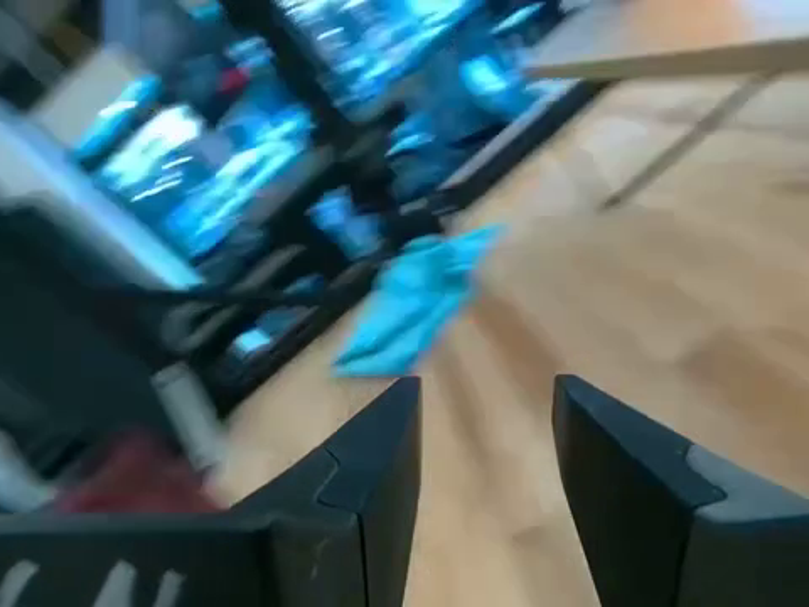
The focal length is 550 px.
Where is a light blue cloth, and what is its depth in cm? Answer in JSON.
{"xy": [417, 304], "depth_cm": 58.9}
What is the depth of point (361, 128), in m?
0.656
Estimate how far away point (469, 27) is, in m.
3.161
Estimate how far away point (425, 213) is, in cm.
72.9
